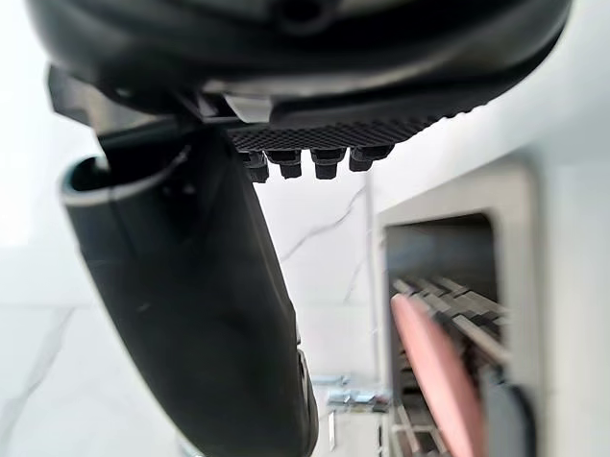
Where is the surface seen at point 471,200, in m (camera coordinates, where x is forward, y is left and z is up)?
(0.127, -0.074, 0.012)

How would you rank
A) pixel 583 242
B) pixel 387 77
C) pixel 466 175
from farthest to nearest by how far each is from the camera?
pixel 466 175 > pixel 583 242 > pixel 387 77

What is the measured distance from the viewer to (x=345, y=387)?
485 mm

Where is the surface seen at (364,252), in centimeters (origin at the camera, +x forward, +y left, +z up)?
(57.9, -12.0, -5.0)

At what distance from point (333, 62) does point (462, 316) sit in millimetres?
251

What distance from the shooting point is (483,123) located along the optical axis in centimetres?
14.0

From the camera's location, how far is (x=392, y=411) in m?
0.42

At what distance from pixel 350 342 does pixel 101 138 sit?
60.4cm

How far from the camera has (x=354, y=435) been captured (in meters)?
0.59

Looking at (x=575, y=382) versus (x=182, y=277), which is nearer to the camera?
(x=182, y=277)

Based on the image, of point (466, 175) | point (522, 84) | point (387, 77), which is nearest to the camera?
point (387, 77)

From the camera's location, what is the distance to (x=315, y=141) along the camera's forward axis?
0.259 feet

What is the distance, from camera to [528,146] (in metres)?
0.10

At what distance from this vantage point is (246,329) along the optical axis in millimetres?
62

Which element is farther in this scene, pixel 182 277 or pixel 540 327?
pixel 540 327

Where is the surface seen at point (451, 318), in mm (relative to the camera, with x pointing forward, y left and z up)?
(242, -124, -76)

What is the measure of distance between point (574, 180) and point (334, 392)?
49.5 centimetres

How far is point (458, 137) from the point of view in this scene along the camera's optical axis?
175 mm

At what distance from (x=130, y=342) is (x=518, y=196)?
0.383 feet

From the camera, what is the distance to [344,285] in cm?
58.6

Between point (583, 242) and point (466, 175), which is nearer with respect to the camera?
point (583, 242)

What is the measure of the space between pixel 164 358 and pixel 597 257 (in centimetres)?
10.6
